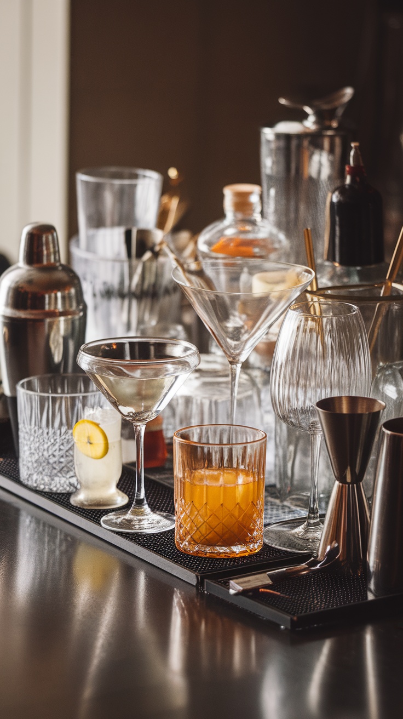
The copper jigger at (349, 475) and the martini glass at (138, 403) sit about 0.2m from each other.
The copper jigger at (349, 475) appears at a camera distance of 1.1m.
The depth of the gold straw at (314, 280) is 1.3m.
